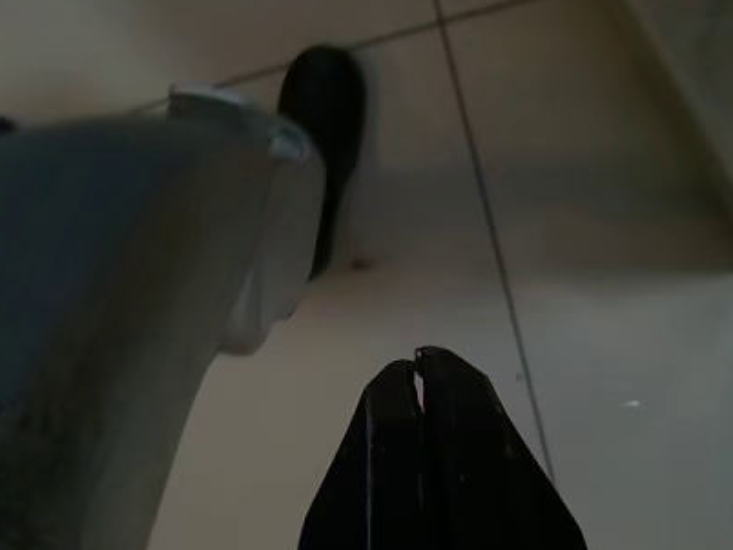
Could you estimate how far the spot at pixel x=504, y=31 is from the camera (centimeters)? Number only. 60.8
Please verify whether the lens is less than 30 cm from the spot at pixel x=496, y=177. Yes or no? No.
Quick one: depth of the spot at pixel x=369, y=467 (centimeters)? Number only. 8.1
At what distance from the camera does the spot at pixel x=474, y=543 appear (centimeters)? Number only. 7.2
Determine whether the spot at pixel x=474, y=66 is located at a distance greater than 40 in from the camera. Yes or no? No.
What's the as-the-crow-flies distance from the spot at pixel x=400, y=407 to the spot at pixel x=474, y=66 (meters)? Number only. 0.564
